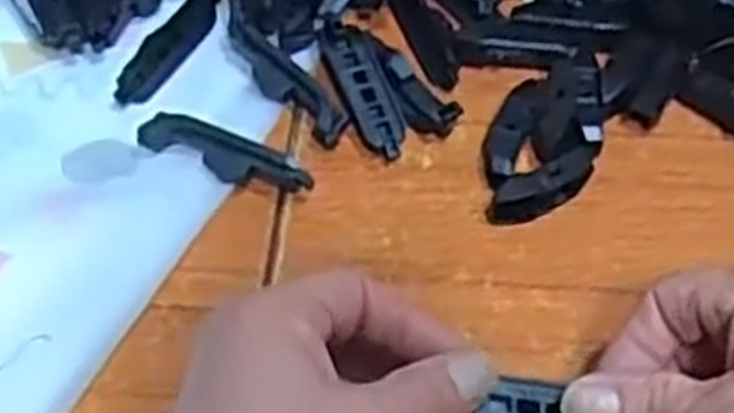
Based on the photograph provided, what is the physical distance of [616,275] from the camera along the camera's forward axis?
0.455 metres

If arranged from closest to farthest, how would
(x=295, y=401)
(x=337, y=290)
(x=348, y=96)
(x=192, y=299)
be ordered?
(x=295, y=401) → (x=337, y=290) → (x=192, y=299) → (x=348, y=96)

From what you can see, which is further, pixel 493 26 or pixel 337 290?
pixel 493 26

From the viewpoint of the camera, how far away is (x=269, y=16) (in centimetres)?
51.8

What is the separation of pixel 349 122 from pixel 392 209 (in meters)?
0.046

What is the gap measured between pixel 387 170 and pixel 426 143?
22mm

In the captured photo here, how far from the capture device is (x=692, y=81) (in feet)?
1.662

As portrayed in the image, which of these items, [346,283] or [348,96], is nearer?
[346,283]

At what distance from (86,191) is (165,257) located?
0.046 meters

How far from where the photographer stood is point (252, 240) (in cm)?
46.5

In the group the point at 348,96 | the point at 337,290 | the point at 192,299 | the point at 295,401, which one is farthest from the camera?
the point at 348,96

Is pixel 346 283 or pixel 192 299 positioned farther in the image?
pixel 192 299

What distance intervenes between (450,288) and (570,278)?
4.7 cm

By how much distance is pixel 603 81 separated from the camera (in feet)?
1.632

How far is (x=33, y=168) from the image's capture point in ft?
1.569

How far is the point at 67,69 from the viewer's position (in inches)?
20.73

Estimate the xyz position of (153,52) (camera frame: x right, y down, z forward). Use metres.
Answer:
(-0.094, -0.068, 0.517)

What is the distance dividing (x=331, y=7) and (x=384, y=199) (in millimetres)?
102

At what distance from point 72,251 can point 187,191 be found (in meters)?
0.052

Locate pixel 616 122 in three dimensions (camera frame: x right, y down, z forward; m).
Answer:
(0.107, -0.036, 0.502)

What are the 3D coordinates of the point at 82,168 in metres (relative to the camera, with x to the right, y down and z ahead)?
(-0.116, -0.015, 0.480)

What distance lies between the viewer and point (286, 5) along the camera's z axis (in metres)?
0.520

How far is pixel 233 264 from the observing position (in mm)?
457
